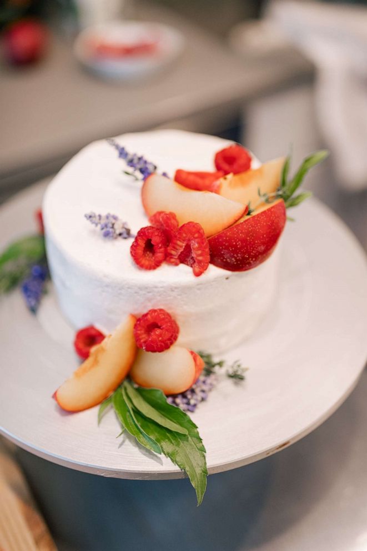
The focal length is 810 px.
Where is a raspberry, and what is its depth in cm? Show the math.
Position in the image: (190, 248)
Opposite edges: (184, 224), (196, 275)
Size in pixels = √((196 - 184)² + (275 - 224)²) = 52 px
Physical size ≈ 3.2 cm
Depth = focal length × physical size / size in pixels = 810 × 3.2 / 52 = 49.8 cm
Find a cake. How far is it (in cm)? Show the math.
Position in the image: (112, 265)
Opposite edges: (60, 171), (245, 338)
Size in pixels = √((245 - 60)² + (338 - 171)²) = 249 px
Physical size ≈ 16.4 cm
Depth = focal length × physical size / size in pixels = 810 × 16.4 / 249 = 53.3 cm
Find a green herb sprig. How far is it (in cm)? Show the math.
Position in the image: (160, 430)
Opposite edges: (117, 389), (207, 473)
Size in pixels = √((207 - 117)² + (473 - 389)²) = 123 px
Physical size ≈ 7.2 cm
Depth = focal length × physical size / size in pixels = 810 × 7.2 / 123 = 47.4 cm
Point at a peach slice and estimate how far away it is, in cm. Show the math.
Position in the image: (189, 204)
Opposite edges: (141, 189), (238, 218)
Size in pixels = √((238 - 141)² + (218 - 189)²) = 101 px
Physical size ≈ 6.3 cm
Depth = focal length × physical size / size in pixels = 810 × 6.3 / 101 = 50.5 cm
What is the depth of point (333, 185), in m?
0.98
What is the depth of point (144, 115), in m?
0.81
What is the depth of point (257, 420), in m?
0.49
